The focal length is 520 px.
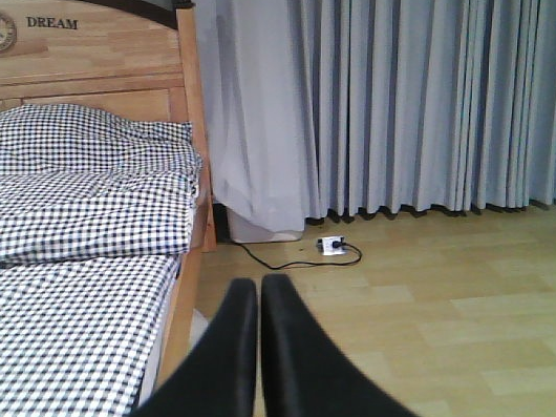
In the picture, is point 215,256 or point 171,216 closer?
point 171,216

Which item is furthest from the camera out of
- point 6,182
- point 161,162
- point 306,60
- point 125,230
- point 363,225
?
point 363,225

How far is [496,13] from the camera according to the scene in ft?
7.407

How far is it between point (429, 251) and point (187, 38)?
1.327 m

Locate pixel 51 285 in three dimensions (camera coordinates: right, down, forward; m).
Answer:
(-0.487, 0.165, 1.119)

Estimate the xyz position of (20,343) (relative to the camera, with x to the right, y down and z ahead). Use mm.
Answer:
(-459, 241, 931)

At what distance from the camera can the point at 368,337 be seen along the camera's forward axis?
5.658 ft

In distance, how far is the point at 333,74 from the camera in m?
2.321

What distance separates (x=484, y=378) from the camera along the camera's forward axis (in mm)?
1536

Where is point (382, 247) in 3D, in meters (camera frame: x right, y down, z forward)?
(0.454, 0.168, 2.301)

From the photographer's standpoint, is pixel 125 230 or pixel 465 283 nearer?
pixel 125 230

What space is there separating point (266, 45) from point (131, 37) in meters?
0.548

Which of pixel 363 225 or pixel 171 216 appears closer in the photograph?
pixel 171 216

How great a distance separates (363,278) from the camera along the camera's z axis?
2.065 metres

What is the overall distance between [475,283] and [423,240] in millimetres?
382

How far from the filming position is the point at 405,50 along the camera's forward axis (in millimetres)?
2275

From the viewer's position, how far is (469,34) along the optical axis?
2272 millimetres

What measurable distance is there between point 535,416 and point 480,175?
1316 millimetres

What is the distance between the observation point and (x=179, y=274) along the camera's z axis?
131.5 cm

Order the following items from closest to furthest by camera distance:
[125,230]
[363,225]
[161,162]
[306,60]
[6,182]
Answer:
1. [125,230]
2. [6,182]
3. [161,162]
4. [306,60]
5. [363,225]

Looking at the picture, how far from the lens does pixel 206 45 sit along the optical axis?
213.7 centimetres

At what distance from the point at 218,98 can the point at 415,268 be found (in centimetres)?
107.6

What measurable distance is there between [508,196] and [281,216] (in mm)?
1112
